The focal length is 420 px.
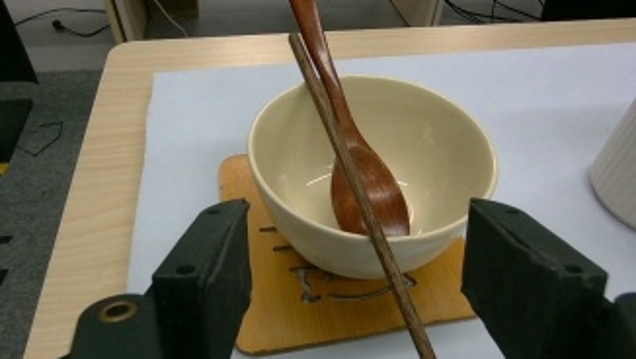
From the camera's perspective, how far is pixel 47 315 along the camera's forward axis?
0.761ft

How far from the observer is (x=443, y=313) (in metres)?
0.216

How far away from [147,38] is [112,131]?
1.604 metres

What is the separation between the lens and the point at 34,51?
1642 mm

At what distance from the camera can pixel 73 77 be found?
153.1cm

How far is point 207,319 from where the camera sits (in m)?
0.070

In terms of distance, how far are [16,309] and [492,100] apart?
1022 millimetres

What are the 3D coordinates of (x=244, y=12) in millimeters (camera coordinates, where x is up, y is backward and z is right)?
(760, -1969, -333)

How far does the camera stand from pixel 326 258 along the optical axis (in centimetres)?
19.0

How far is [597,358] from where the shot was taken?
67mm

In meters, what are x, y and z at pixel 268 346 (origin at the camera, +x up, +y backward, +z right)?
(-0.081, -0.200, -0.024)

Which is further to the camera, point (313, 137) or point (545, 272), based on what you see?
point (313, 137)

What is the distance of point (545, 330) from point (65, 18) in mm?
2215

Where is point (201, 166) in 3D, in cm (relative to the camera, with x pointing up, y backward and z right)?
(0.8, -29.2, -8.0)

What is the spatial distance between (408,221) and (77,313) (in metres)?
0.191

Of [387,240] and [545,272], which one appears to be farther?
[387,240]

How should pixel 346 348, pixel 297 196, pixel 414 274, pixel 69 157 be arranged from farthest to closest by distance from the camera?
pixel 69 157 → pixel 297 196 → pixel 414 274 → pixel 346 348

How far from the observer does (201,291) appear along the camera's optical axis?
2.68 inches

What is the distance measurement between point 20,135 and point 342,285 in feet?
4.662

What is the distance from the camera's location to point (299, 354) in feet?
0.661

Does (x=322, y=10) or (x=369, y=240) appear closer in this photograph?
(x=369, y=240)

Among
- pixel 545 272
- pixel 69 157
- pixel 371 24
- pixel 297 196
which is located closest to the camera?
pixel 545 272

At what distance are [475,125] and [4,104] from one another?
1595 mm
